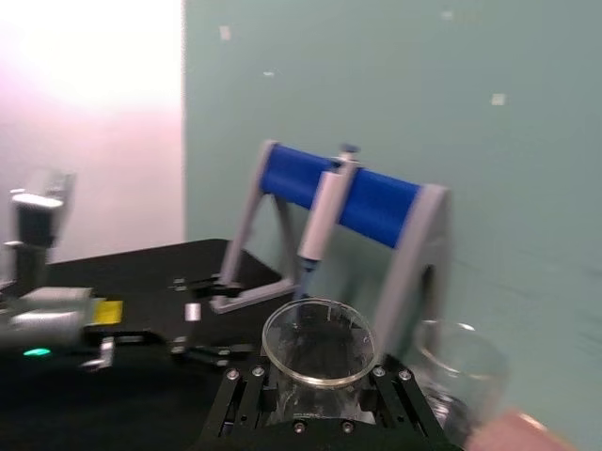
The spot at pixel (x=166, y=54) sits 94.0 centimeters from the camera.
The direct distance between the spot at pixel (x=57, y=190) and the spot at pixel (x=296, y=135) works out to 45.3 centimeters.
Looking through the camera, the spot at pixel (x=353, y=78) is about 52.5 centimeters away.
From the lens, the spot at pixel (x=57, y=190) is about 23.7 centimeters away.
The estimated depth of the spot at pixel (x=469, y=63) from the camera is 39.5 centimeters.
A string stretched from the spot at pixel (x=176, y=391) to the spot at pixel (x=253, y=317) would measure 18.2 centimeters.
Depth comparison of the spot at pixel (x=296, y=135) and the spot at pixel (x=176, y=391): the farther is the spot at pixel (x=296, y=135).
